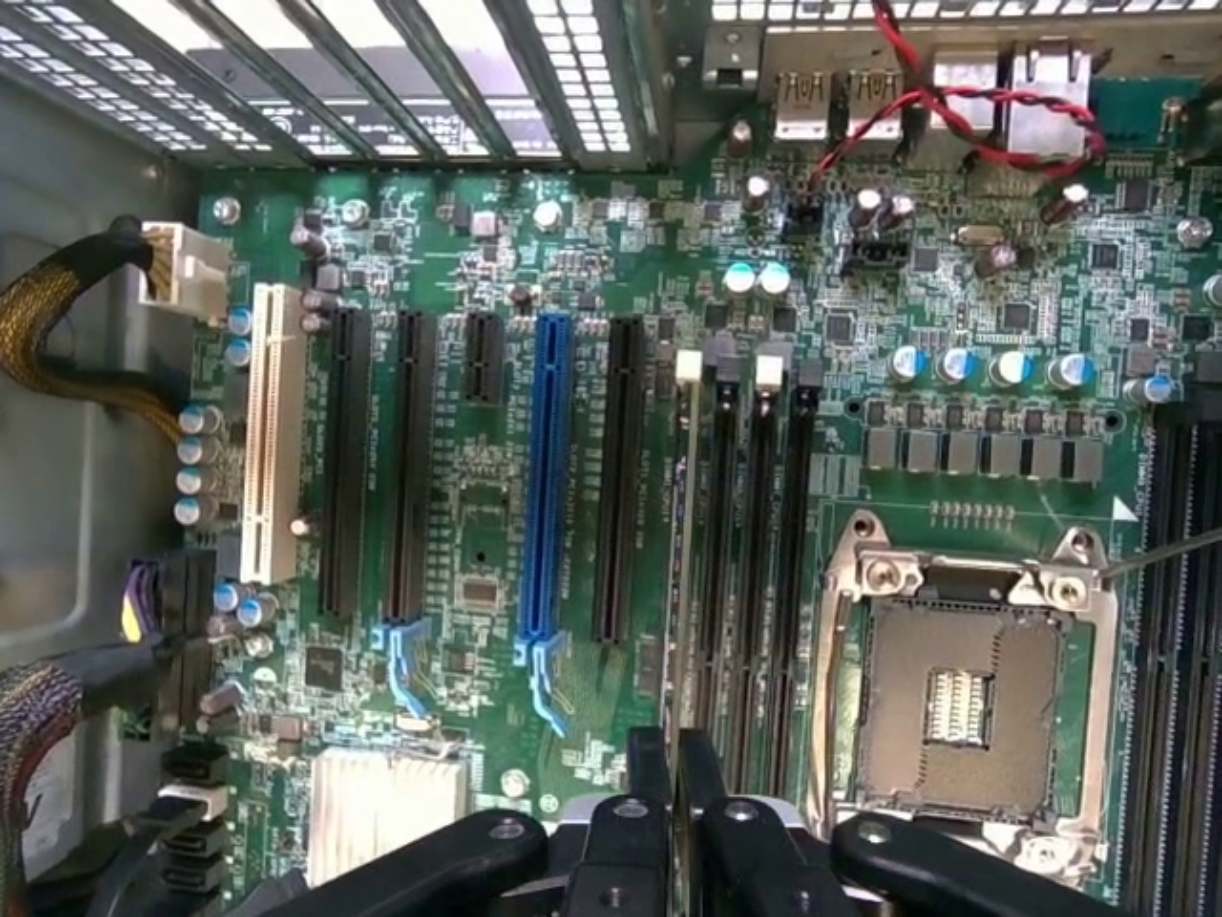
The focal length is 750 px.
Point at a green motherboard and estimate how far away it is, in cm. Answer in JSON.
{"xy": [990, 463], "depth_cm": 19.6}
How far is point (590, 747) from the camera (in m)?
0.218
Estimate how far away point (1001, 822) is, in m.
0.200
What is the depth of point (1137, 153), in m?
0.195
